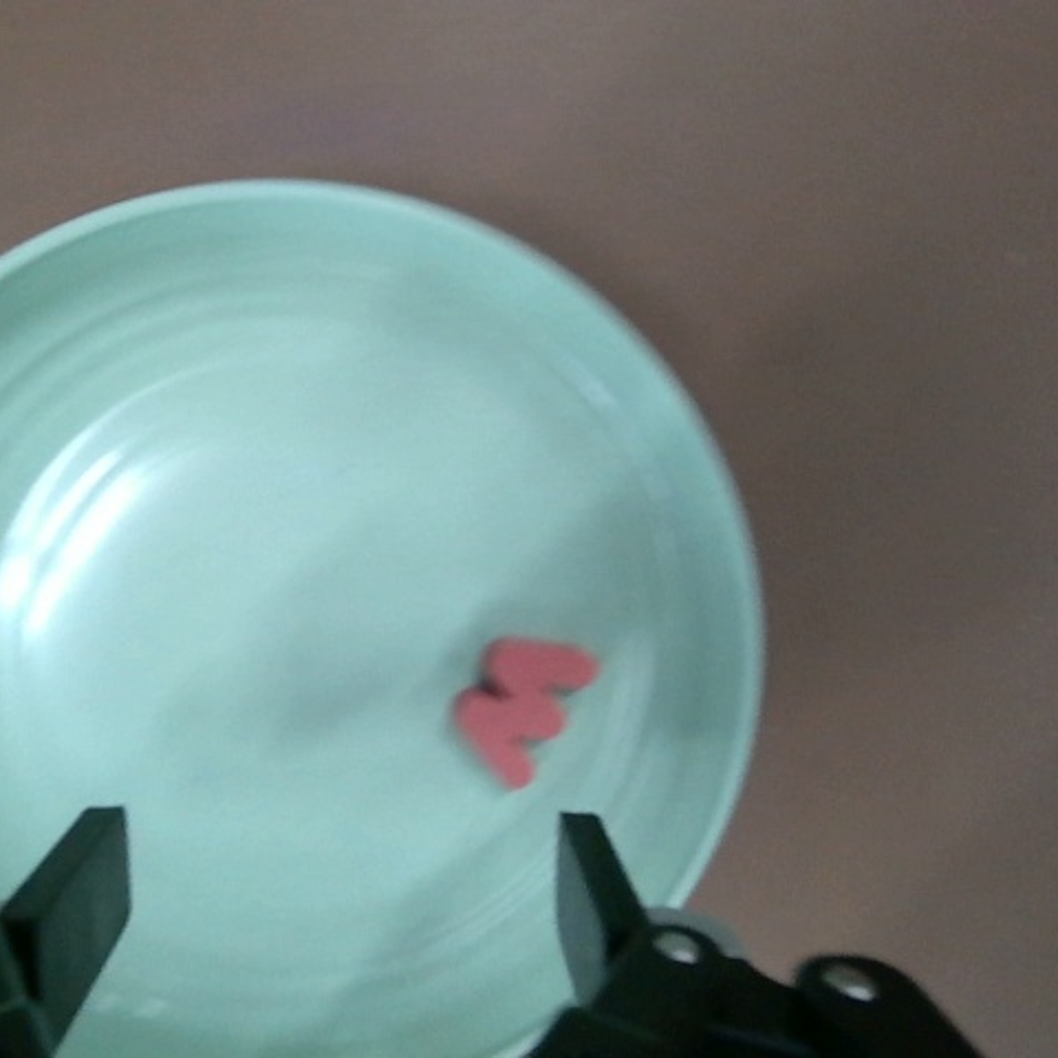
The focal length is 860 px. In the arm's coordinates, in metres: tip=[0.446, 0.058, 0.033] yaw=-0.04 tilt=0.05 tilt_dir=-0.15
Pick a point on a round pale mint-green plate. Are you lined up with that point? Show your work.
Round pale mint-green plate: at (166, 534)
Going straight down, the gripper lands at: (349, 774)
Error right in the picture ≈ -0.038 m
Error up in the picture ≈ 0.058 m
Picture right, in the arm's axes = (cos(yaw), sin(yaw)) = (cos(-0.04), sin(-0.04)) = (0.999, -0.040)
Picture up, in the arm's axes = (-sin(yaw), cos(yaw)) = (0.040, 0.999)
Move = error right · picture right + error up · picture up = -0.038 · (0.999, -0.040) + 0.058 · (0.040, 0.999) = (-0.036, 0.059) m
New position = tip + move = (0.446, 0.058) + (-0.036, 0.059) = (0.410, 0.117) m
Length of the move = √((-0.036)² + 0.059²) = 0.069 m
Lined up (within 0.02 m)? 0.069 ≥ 0.02, so no
